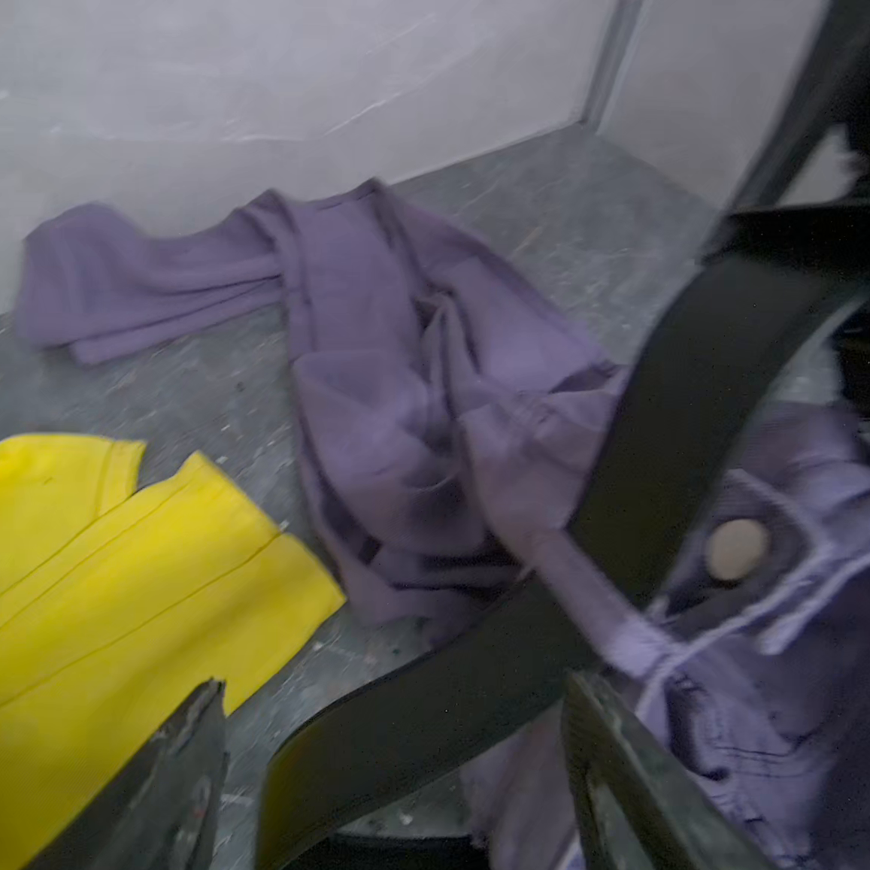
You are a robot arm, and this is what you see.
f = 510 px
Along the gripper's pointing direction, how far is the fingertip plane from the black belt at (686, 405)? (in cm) Approximately 4.9 centimetres.
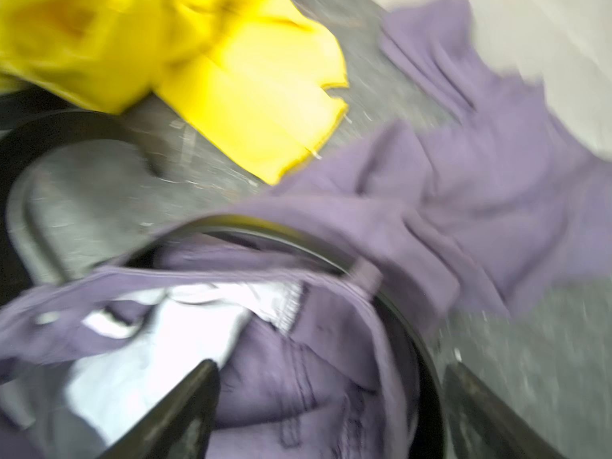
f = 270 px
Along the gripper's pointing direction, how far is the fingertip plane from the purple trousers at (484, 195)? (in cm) Approximately 22.1 centimetres.
